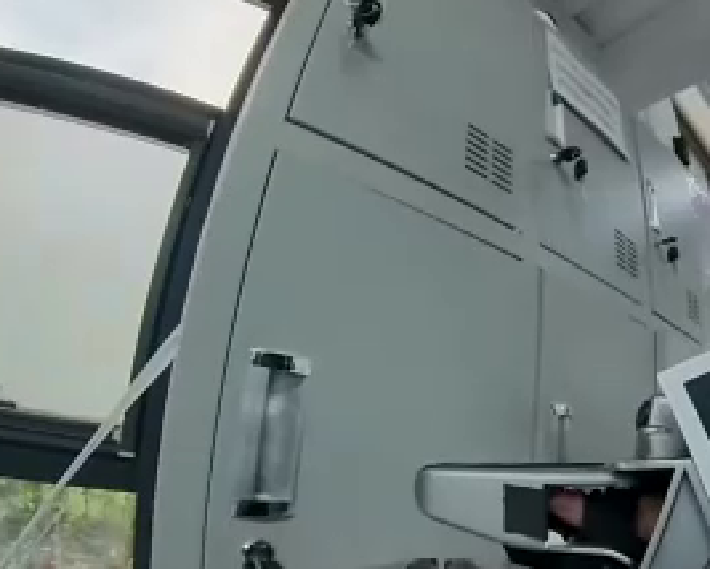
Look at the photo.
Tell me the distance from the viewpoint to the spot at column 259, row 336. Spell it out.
twenty-six centimetres
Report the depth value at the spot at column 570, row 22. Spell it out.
one hundred forty-eight centimetres
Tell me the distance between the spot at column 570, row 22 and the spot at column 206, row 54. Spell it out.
one hundred forty-four centimetres
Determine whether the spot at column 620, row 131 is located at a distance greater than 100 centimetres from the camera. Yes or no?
no
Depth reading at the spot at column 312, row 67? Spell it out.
thirty-four centimetres
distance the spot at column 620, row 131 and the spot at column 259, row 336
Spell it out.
seventy-one centimetres
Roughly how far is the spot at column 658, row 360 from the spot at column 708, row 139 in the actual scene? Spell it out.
five hundred fifty-five centimetres
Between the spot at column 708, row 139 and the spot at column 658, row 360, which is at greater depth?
the spot at column 708, row 139
